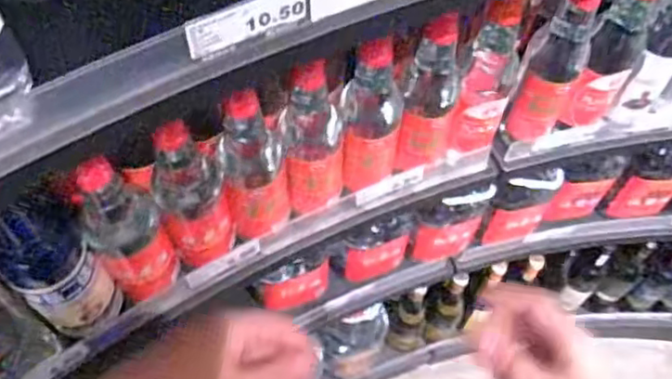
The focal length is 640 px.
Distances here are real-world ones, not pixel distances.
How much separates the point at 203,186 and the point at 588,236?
0.77 meters

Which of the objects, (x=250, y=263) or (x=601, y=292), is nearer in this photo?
(x=250, y=263)

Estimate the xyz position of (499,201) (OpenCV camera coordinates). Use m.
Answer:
(0.254, 0.018, 0.988)

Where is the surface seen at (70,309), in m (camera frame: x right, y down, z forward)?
(-0.256, 0.116, 0.612)

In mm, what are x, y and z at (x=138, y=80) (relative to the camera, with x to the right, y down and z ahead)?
(-137, -76, 443)

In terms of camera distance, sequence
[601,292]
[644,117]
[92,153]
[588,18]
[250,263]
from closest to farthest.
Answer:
[92,153]
[588,18]
[250,263]
[644,117]
[601,292]

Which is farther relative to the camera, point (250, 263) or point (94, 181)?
point (250, 263)

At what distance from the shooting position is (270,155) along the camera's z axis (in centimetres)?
65.2

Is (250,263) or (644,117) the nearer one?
(250,263)

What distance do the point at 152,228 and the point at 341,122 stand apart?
0.22 m

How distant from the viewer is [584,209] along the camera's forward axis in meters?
1.08

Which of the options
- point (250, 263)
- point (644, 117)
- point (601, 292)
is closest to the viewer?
point (250, 263)

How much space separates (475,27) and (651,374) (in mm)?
1142

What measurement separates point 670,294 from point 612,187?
38.0 centimetres

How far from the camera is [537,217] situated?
3.411 feet

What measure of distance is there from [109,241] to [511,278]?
80.0 cm

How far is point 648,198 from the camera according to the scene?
3.505 ft

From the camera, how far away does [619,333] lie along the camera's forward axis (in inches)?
55.86

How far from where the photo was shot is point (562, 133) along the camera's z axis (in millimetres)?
811

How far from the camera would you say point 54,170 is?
0.53 m

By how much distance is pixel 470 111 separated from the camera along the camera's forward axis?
724 mm

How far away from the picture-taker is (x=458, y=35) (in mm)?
639

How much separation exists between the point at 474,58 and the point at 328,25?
9.64 inches
